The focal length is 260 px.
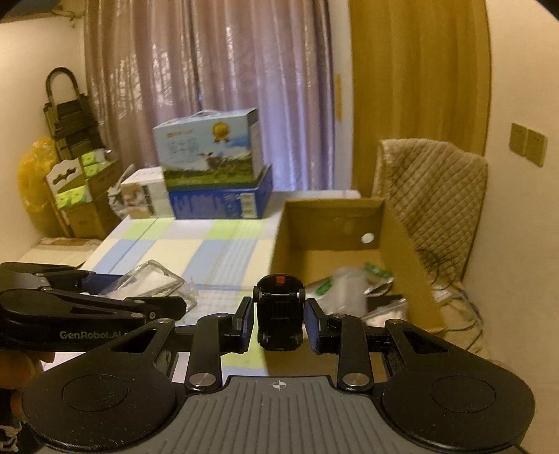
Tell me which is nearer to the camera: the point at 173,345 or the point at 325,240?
the point at 173,345

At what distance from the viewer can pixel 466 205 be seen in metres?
0.723

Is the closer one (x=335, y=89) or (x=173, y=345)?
(x=173, y=345)

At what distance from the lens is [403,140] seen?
27.27 inches

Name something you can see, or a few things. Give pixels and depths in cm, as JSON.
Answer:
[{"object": "cardboard box", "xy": [328, 224], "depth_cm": 54.1}, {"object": "toy car", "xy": [280, 311], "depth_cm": 13.1}]

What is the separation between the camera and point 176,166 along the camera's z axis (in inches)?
26.04

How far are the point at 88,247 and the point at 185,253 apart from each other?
3.178 ft

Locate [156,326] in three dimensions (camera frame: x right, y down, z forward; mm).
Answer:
(-43, 30, 81)

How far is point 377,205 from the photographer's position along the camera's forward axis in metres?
0.502

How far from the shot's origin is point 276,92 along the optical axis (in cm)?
140.1

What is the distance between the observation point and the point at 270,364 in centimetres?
27.6

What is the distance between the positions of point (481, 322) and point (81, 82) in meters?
2.908

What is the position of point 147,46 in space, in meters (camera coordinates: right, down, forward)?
(-0.886, -1.329, 1.242)

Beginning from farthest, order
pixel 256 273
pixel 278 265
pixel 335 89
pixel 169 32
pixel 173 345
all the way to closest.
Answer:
pixel 169 32 > pixel 335 89 > pixel 256 273 > pixel 278 265 > pixel 173 345

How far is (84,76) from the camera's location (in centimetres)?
137.0

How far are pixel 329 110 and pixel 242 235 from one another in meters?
1.118

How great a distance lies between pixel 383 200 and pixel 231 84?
1359mm

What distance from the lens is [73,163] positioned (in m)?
1.310
